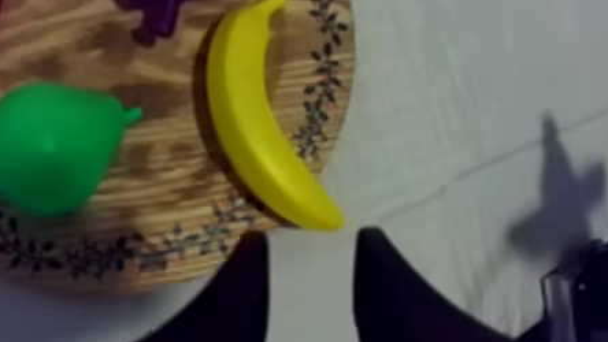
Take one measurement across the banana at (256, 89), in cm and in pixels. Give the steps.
True size ≈ 13.8 cm
Edges: (236, 9), (291, 223)
Apparent size = sqrt((291 - 236)^2 + (223 - 9)^2) = 221 px
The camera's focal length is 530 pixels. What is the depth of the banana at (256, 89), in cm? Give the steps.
Depth = focal length * true size / apparent size = 530 * 13.8 / 221 = 33.1 cm
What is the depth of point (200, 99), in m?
0.333
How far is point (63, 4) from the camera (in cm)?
29.9
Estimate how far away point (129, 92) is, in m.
0.314
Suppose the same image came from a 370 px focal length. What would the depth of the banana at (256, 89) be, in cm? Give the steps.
Depth = focal length * true size / apparent size = 370 * 13.8 / 221 = 23.1 cm
